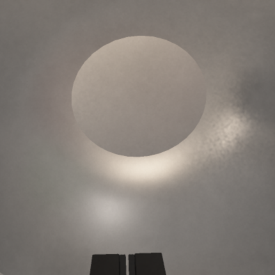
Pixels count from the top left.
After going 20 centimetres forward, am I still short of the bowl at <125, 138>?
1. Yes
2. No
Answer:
2. No
